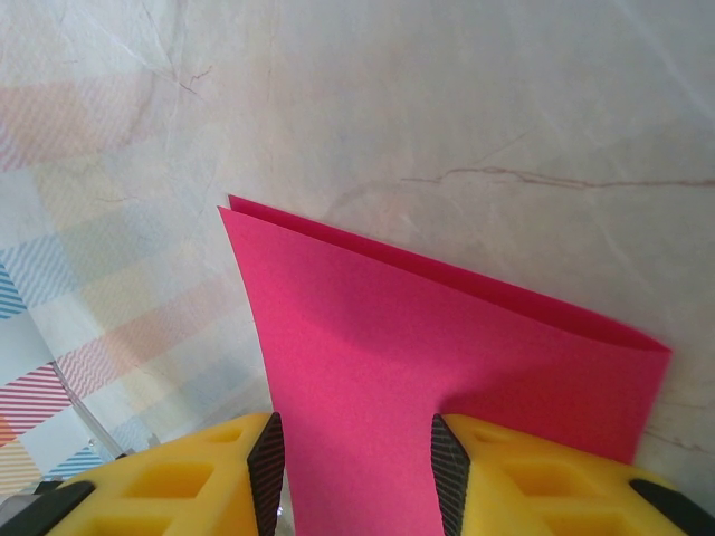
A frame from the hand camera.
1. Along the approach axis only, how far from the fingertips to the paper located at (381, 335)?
The paper located at (381, 335) is 0.3 in ahead.
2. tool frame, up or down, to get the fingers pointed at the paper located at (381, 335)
You'd move up.
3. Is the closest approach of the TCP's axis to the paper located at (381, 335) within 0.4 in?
No.
